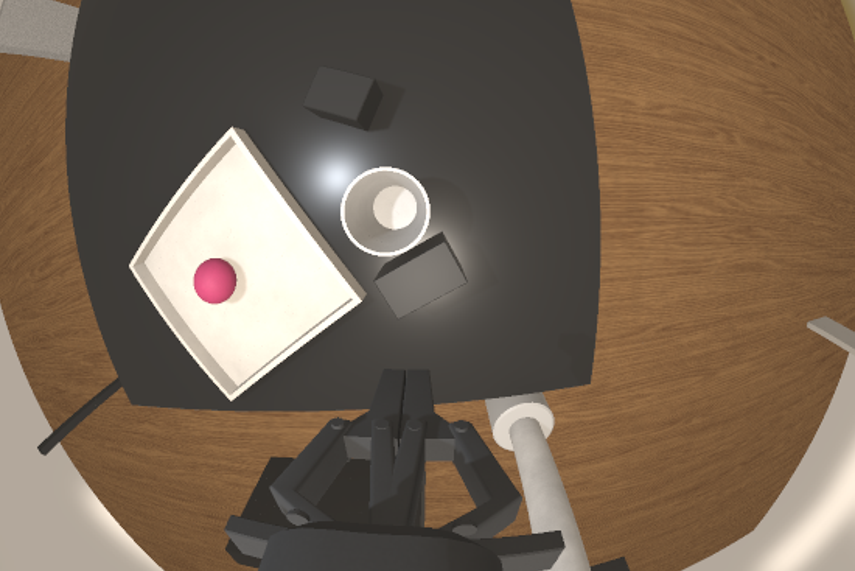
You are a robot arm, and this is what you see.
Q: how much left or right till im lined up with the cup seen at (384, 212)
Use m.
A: left by 0.040 meters
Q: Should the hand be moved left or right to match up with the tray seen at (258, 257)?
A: left
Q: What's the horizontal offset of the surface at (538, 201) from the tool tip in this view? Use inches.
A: right by 5.2 inches
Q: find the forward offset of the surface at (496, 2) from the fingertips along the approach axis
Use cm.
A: ~26.3 centimeters
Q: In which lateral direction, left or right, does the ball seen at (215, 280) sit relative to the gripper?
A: left
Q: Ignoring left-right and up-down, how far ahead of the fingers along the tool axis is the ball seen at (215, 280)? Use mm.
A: ~196 millimeters
